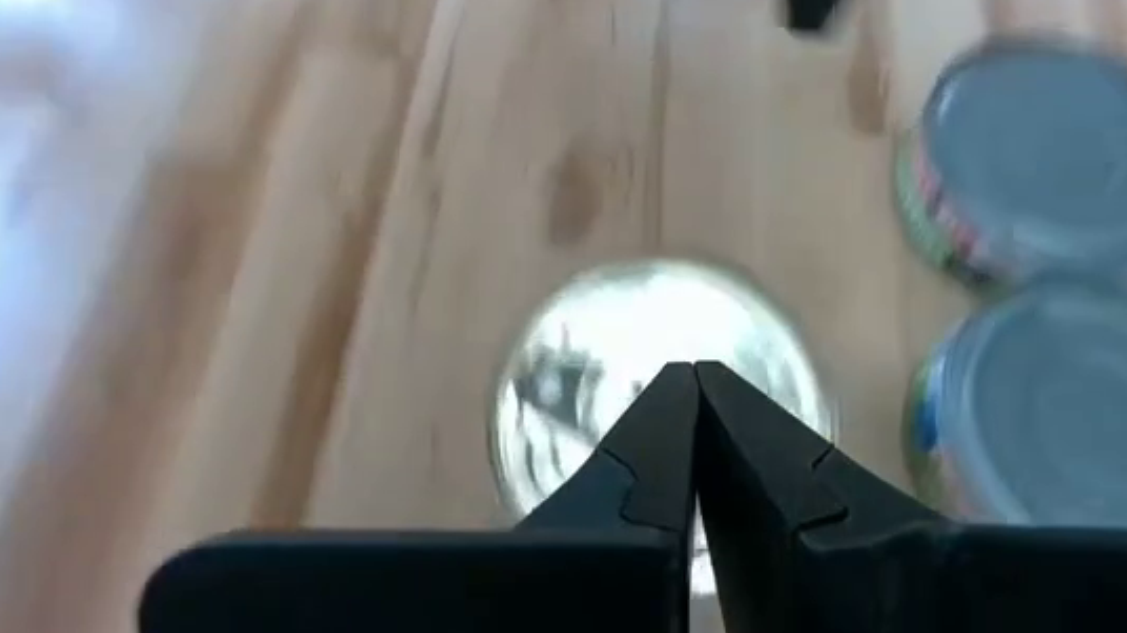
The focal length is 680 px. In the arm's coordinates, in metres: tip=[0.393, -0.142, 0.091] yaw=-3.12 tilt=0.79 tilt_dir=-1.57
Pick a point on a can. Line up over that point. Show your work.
Can: at (1088, 421)
Where the gripper would land: (668, 484)
Offset right in the image ≈ 0.103 m
Offset up in the image ≈ 0.010 m
Image right, in the arm's axes = (cos(yaw), sin(yaw)) = (cos(-3.12), sin(-3.12)) = (-1.000, -0.022)
Image up, in the arm's axes = (-sin(yaw), cos(yaw)) = (0.022, -1.000)
Move = offset right * image right + offset up * image up = 0.103 * (-1.000, -0.022) + 0.010 * (0.022, -1.000) = (-0.103, -0.012) m
Target = tip + move = (0.393, -0.142) + (-0.103, -0.012) = (0.290, -0.154) m
Distance to move = sqrt((-0.103)^2 + (-0.012)^2) = 0.104 m
Lined up before the move (within 0.02 m)? 0.104 >= 0.02, so no
